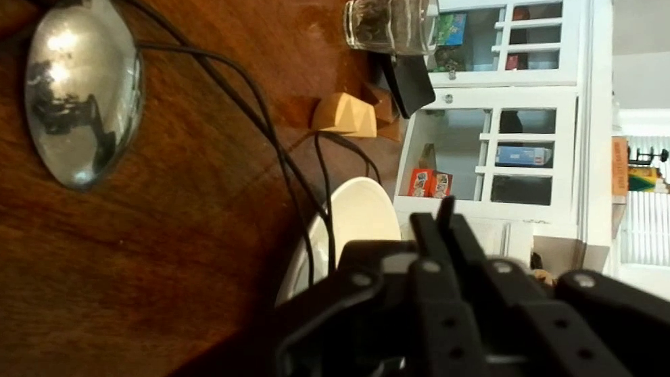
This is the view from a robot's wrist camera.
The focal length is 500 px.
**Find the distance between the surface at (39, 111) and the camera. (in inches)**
6 inches.

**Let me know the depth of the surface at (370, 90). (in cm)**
42 centimeters.

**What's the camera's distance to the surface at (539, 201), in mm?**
1836 millimeters.

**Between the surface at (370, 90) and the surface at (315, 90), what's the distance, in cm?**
8 centimeters.

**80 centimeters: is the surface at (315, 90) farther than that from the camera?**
No.

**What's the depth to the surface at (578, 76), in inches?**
79 inches.

